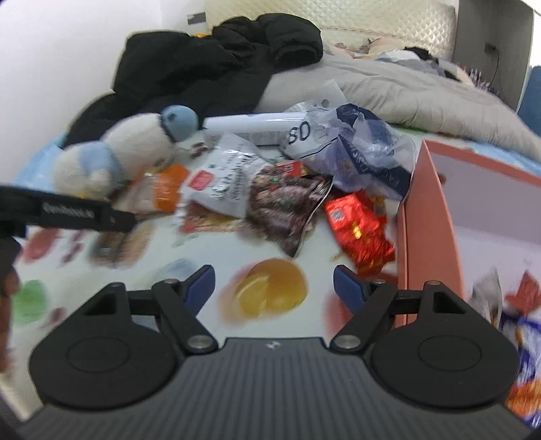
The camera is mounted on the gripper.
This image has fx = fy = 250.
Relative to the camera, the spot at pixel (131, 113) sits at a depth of 51.3 cm.
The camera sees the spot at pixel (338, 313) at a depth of 22.8 cm.
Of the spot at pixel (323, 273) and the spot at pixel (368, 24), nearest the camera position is the spot at pixel (323, 273).
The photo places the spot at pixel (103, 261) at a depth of 27.5 cm.
